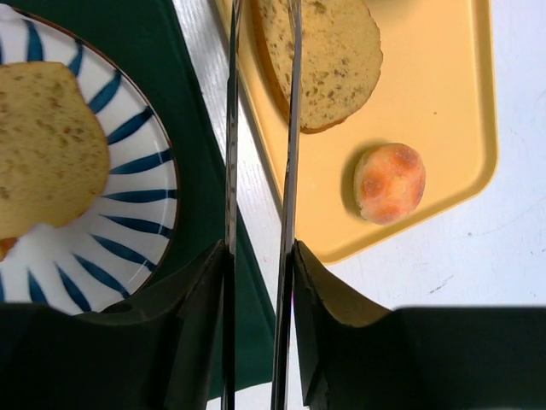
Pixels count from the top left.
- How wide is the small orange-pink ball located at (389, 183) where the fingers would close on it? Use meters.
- approx. 0.060 meters
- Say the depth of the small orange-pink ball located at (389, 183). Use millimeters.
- approx. 261 millimeters
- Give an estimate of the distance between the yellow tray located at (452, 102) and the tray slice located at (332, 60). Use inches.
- approx. 5.5 inches
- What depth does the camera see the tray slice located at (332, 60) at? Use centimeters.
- approx. 23.0 centimeters
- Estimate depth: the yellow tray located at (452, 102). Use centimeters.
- approx. 30.0 centimeters
